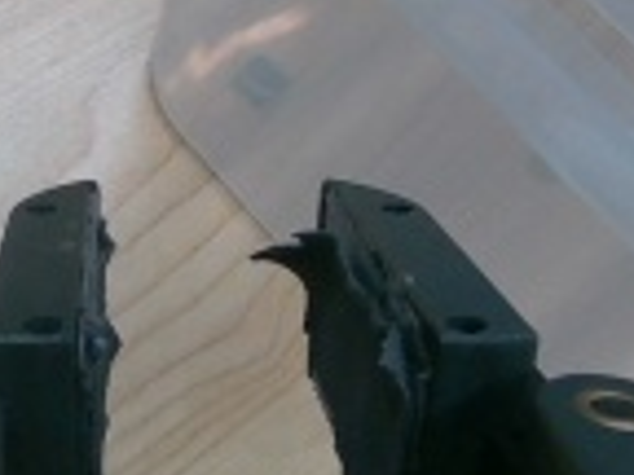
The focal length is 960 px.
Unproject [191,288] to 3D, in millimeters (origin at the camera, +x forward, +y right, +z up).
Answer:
(214, -29, -11)

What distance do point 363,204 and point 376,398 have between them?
0.026 metres

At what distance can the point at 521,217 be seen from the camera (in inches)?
6.25

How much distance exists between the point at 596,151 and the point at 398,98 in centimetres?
3.9

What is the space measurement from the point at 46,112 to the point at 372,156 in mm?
85

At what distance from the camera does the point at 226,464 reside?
201mm

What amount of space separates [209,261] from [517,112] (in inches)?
3.81

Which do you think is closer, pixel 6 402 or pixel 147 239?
pixel 6 402

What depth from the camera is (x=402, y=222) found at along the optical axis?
0.106m

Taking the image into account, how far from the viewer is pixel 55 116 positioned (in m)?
0.220

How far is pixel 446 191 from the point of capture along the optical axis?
0.556 feet

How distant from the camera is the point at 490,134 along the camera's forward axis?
152 millimetres

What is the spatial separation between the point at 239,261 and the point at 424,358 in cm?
13.7

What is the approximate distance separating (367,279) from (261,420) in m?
0.114

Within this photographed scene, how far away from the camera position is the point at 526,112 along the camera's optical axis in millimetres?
138

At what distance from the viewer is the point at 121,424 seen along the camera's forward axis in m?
0.197

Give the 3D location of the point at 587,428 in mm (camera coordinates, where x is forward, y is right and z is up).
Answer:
(78, 20, -15)

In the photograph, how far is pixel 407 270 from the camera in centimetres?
9.5

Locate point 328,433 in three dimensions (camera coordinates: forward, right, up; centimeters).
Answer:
(21.1, 0.2, -4.3)
